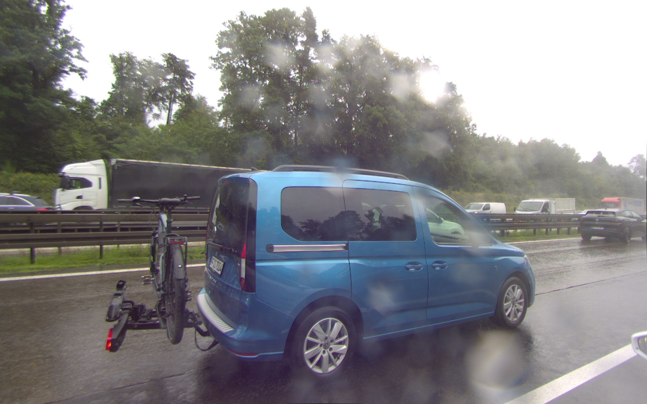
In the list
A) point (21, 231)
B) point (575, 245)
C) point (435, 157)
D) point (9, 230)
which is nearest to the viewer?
point (21, 231)

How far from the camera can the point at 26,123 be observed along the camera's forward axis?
109ft

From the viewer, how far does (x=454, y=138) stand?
235 feet

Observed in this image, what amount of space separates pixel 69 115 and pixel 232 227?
3947 cm

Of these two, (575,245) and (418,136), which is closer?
(575,245)

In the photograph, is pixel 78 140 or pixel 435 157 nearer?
pixel 78 140

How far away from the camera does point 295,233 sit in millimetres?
2826

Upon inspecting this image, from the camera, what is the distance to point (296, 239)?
265cm

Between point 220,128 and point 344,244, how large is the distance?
41.9 m

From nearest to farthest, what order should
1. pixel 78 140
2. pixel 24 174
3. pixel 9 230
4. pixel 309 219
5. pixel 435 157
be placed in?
pixel 309 219 < pixel 9 230 < pixel 24 174 < pixel 78 140 < pixel 435 157

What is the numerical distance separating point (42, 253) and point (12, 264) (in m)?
1.01

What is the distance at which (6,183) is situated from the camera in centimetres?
2763

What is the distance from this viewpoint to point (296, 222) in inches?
104

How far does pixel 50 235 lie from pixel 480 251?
8894 mm

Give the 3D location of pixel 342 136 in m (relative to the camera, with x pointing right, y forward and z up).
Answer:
(2.44, 47.72, 9.45)

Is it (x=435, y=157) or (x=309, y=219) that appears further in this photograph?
(x=435, y=157)

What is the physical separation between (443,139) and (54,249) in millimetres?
68981

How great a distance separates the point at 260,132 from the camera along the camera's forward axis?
4258 cm

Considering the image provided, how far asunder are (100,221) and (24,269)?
175 cm

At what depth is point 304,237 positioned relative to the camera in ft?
9.05

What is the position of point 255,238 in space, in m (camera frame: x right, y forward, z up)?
(-0.53, 2.52, -0.25)

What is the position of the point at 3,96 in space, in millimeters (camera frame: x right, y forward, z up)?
(-31342, 32280, 10075)

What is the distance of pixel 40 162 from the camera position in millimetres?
35948
